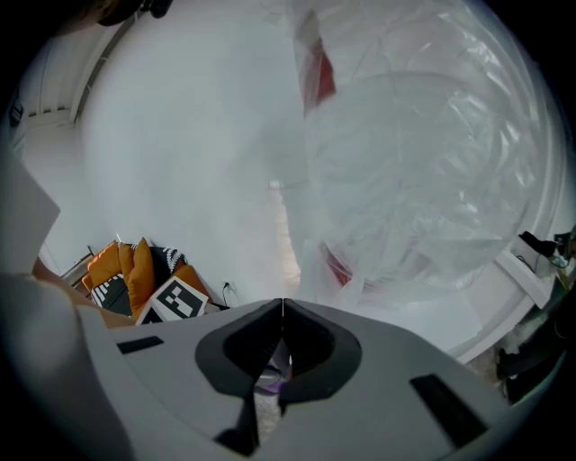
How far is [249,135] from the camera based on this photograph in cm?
40.4

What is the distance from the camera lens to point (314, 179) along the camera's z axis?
1.440 feet

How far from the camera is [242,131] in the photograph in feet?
1.309

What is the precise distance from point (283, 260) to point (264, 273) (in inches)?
5.79

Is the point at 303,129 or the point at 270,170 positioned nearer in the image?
the point at 303,129

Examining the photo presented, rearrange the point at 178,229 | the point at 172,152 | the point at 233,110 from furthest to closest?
1. the point at 178,229
2. the point at 172,152
3. the point at 233,110

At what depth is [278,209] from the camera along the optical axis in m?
0.512

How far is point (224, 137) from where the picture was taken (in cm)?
41.6

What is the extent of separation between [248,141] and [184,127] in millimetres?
328

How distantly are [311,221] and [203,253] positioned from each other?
62.8 centimetres

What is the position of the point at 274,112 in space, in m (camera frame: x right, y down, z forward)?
(-0.042, -0.388, 0.357)

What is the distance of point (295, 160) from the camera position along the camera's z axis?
1.385 ft

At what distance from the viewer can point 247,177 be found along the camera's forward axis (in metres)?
0.475

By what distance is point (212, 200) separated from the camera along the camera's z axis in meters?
0.543

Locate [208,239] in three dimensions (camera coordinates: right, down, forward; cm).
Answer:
(-41.6, 4.5, 65.1)

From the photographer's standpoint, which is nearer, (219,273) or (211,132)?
(211,132)

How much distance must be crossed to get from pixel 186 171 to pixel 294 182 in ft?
1.600
